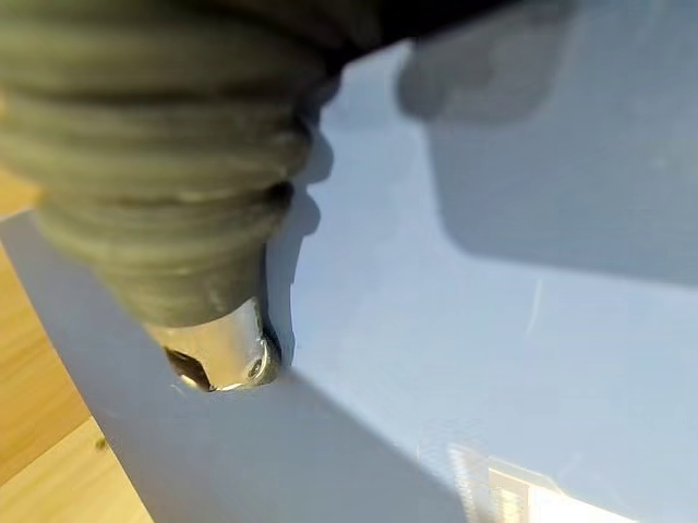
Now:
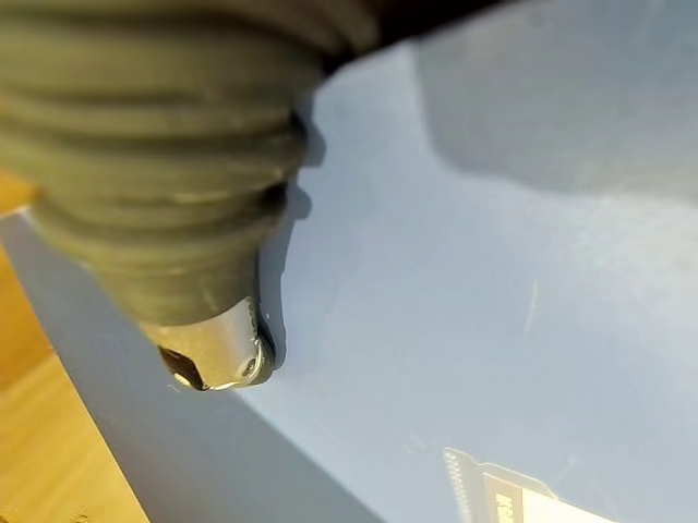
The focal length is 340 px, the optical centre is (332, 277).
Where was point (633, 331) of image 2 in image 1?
out of view
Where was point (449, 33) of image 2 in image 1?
moved
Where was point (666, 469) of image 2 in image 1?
out of view
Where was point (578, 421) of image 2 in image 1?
out of view
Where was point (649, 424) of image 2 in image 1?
out of view
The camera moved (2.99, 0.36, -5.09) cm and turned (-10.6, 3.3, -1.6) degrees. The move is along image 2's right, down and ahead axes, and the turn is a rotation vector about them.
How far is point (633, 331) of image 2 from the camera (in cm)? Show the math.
Same point in image 1: out of view, so can't triangulate
Depth ~ 6.8 cm
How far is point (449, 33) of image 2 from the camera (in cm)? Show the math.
Same point in image 1: it moved, so can't triangulate
Depth ~ 5.3 cm
